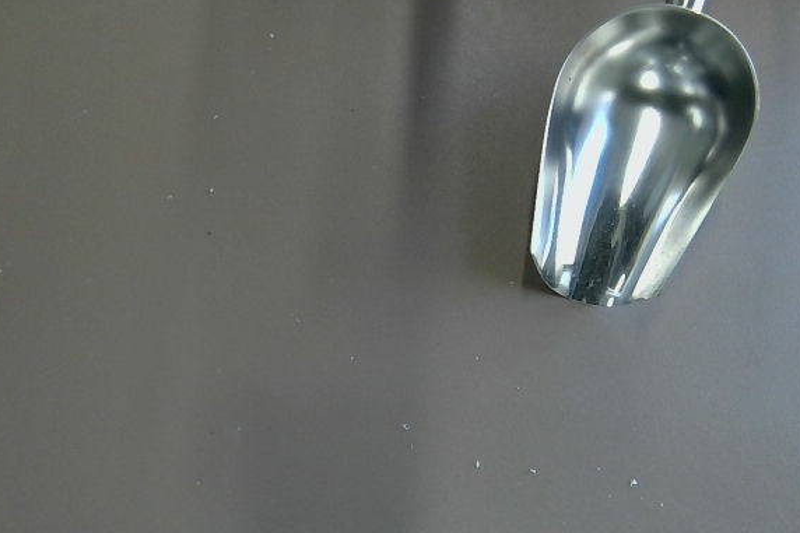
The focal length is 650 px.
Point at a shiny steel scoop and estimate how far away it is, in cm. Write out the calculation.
Pixel: (639, 157)
Opposite edges: (551, 289), (705, 14)
Apparent size = √((705 - 551)² + (289 - 14)²) = 315 px
Real size ≈ 14.8 cm
Distance = focal length · real size / apparent size = 650 · 14.8 / 315 = 30.5 cm
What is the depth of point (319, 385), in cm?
34.8
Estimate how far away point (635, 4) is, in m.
0.359
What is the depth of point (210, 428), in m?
0.349
